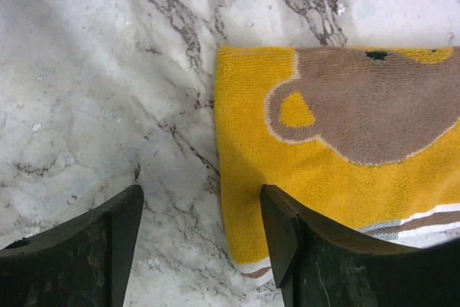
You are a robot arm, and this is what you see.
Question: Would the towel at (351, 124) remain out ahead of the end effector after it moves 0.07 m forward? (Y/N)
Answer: N

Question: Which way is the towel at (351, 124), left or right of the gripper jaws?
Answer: Right

